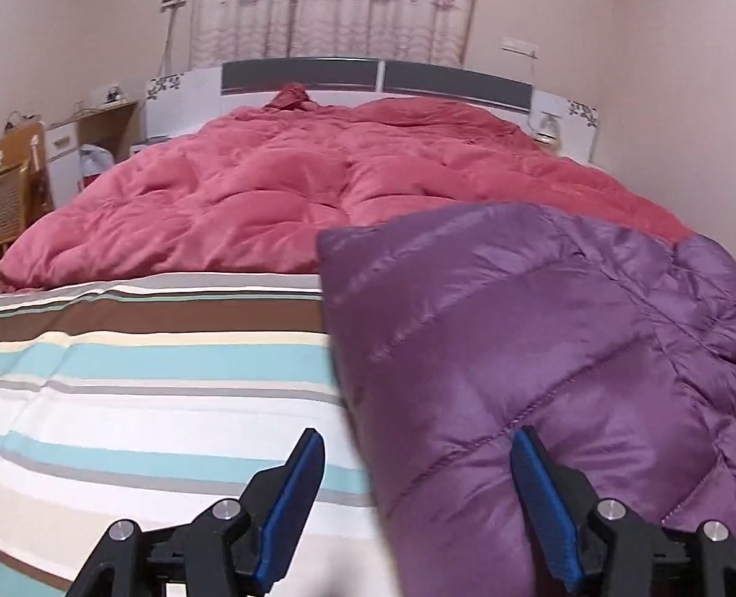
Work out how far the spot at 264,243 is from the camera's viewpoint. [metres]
Around 0.541 m
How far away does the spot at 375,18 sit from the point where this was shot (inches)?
Around 70.7 in
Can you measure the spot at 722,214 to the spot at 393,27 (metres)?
Around 1.974 m
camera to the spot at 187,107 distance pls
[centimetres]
Around 193.5 cm
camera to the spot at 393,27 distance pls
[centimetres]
Around 183.2 cm
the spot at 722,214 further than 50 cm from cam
Yes
